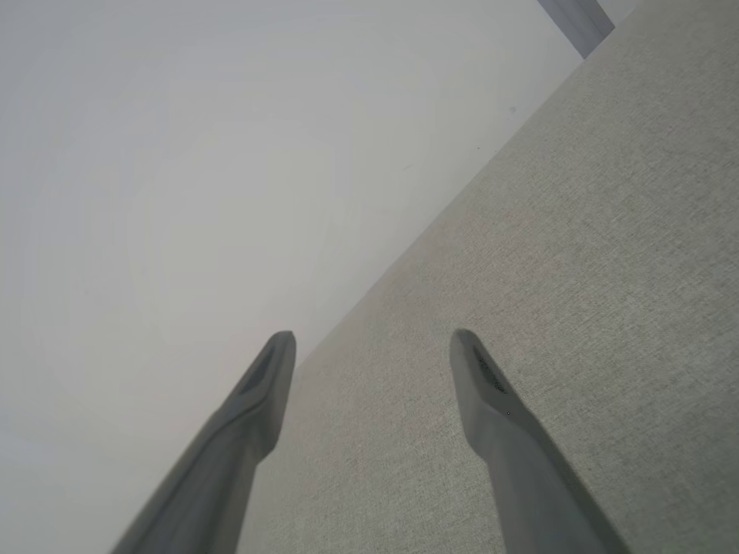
### I'd like to know which is nearer the camera: point column 24, row 416 or point column 392, row 270.
point column 392, row 270

### please estimate depth for point column 421, row 97
52.0 centimeters

### Distance of point column 421, row 97 relative to point column 254, row 37?
22.9 centimeters

### Next: depth of point column 351, row 195 minus depth of point column 254, row 37.
12.0 centimeters

### Say how far point column 24, row 416 is from point column 392, row 270.
89.3 centimeters

### I need the depth offset of point column 309, row 178 relative to point column 643, row 279, please.
38.5 centimeters

